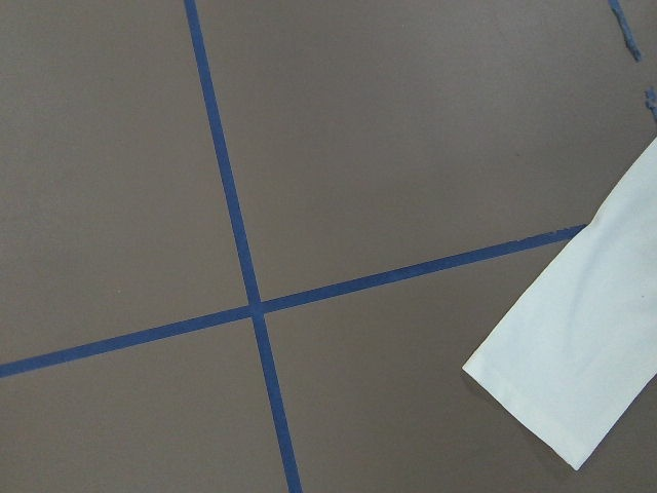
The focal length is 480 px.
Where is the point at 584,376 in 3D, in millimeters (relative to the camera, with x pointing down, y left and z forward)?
(106, -212, 396)

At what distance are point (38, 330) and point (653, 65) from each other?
0.60 m

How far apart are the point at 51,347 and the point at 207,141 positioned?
21.4 centimetres

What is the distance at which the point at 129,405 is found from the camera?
38.1cm

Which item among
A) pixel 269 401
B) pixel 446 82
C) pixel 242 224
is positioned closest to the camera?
pixel 269 401

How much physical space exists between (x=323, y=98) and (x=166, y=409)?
298 mm

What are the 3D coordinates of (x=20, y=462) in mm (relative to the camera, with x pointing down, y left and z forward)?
(167, 241, 370)

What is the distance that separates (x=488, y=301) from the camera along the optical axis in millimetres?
407

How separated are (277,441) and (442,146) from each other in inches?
11.36

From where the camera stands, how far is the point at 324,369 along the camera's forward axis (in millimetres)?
392

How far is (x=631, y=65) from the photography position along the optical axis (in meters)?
0.45

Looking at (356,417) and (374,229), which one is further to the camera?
(374,229)

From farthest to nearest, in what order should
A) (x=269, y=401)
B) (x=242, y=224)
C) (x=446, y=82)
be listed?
1. (x=446, y=82)
2. (x=242, y=224)
3. (x=269, y=401)

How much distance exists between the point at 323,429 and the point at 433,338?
11.7cm

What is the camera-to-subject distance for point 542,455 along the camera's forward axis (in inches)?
15.20

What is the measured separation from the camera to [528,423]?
388mm

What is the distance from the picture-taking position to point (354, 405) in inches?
15.25

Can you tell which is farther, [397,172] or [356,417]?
[397,172]

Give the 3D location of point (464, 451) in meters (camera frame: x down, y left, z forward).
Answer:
(0.163, -0.109, 0.384)

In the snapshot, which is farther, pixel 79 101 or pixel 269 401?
pixel 79 101

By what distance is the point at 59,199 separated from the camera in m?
0.41

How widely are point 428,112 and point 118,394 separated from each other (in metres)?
0.36

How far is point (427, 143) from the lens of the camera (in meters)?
0.43
